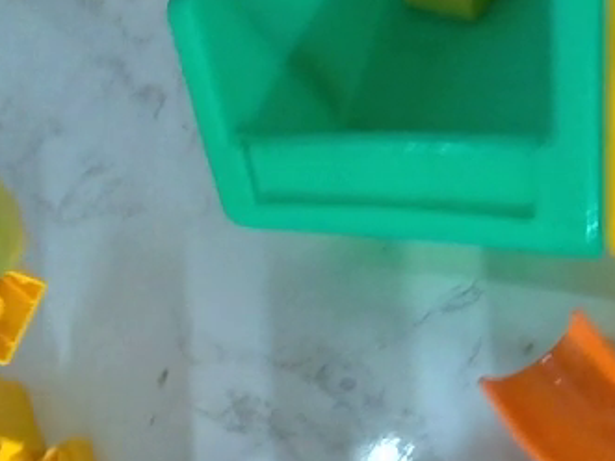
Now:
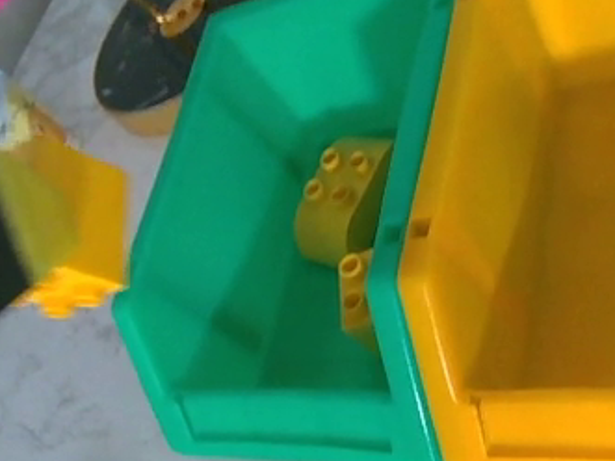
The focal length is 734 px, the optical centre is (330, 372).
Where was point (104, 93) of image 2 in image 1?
out of view
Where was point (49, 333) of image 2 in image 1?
[73, 94]
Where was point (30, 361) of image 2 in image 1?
[49, 125]
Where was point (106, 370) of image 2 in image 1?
[142, 136]
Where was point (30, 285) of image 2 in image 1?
moved
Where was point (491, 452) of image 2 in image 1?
out of view
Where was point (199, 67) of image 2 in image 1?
out of view
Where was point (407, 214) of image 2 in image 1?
out of view
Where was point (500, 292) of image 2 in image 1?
out of view
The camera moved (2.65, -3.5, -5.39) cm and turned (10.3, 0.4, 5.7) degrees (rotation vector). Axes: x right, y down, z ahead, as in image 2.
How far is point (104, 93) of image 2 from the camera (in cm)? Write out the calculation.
Same point in image 1: out of view, so can't triangulate
Estimated depth ≈ 46.3 cm
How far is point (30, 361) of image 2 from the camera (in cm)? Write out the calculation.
Same point in image 1: (49, 125)
Lens distortion: small
Without the rotation = (49, 125) rotated by (-10.3, -0.4, -5.7) degrees = (38, 292)
Parallax in y = 292 − 361 = -69 px
Pixels from centre = 292 − 372 = -80 px
Depth = (focal length × move down − pixels from centre × move ahead) / parallax = (734 × (-3.5) − (-80) × (-5.39)) / (-69) = (-2569 − 431.2) / (-69) = -3000.2 / (-69) = 43.5 cm
